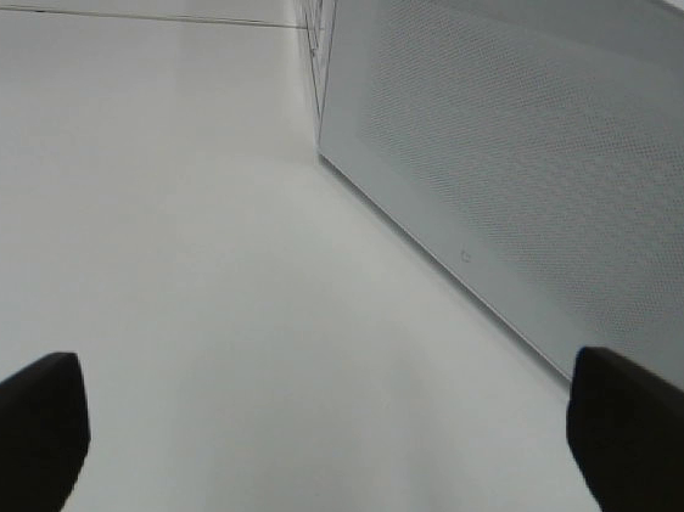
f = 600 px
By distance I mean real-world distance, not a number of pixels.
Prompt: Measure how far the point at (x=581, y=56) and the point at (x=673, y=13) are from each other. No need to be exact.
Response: The point at (x=581, y=56) and the point at (x=673, y=13) are 5 cm apart.

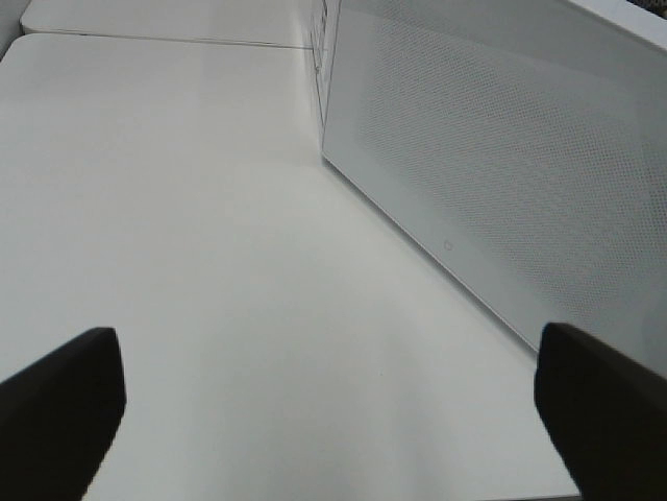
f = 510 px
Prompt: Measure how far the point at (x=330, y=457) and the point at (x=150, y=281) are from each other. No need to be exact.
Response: The point at (x=330, y=457) and the point at (x=150, y=281) are 20 cm apart.

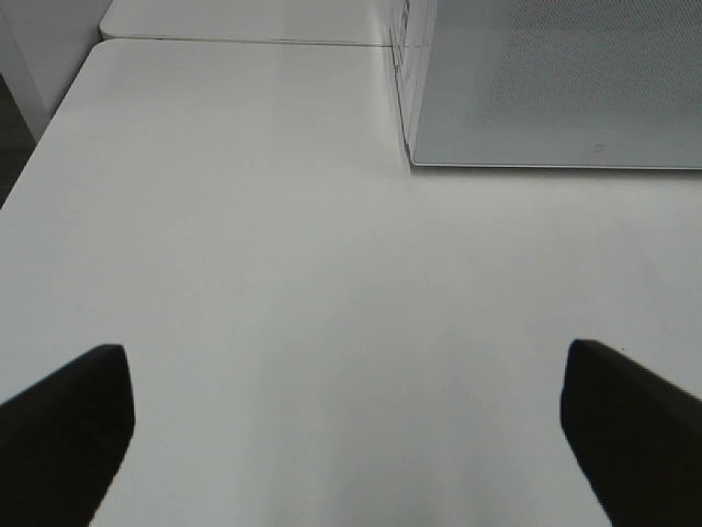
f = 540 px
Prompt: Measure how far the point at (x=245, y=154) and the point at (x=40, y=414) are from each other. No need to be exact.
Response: The point at (x=245, y=154) and the point at (x=40, y=414) are 47 cm apart.

